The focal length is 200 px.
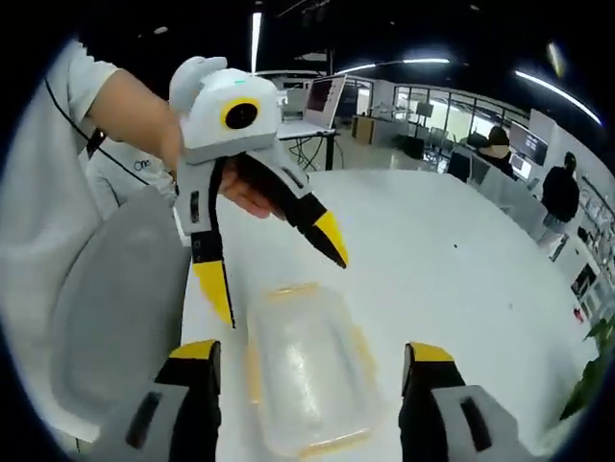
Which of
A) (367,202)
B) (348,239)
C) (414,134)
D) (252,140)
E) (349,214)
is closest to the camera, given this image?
(252,140)

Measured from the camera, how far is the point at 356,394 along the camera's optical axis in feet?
0.633

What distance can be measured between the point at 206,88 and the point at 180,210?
0.296 ft

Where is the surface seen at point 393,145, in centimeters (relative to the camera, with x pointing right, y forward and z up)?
(222.2, 450.3, 262.8)

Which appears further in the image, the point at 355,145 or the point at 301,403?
the point at 355,145

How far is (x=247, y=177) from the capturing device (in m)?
0.186

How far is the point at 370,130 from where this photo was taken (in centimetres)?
427.2

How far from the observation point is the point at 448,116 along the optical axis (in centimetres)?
366.1

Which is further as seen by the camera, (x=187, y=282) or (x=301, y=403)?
(x=187, y=282)

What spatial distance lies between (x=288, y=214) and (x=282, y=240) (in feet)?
0.766

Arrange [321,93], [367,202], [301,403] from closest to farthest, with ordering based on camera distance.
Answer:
[301,403]
[367,202]
[321,93]

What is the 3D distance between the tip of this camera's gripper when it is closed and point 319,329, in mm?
151

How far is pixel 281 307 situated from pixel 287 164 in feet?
0.679

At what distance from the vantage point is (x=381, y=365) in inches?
8.70

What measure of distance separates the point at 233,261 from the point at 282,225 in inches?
5.57

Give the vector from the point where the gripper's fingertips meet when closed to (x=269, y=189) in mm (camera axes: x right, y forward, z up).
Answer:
(-48, 54, 108)

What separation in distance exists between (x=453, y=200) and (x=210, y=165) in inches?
31.40

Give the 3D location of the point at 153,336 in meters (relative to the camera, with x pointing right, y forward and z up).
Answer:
(-0.235, 0.216, -0.136)

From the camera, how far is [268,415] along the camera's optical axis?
170 mm

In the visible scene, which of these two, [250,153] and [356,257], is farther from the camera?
[356,257]

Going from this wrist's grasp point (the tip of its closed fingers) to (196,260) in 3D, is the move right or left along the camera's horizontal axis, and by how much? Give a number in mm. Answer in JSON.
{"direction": "left", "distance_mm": 90}

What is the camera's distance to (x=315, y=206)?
0.174 meters

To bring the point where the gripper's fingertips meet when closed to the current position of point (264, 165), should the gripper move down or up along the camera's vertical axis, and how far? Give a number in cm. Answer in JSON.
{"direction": "up", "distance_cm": 12.5}

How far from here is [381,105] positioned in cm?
433.3

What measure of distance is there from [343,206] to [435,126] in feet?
19.231

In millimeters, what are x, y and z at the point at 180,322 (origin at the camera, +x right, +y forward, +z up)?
(-224, 283, -134)

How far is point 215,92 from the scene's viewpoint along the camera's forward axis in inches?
3.48
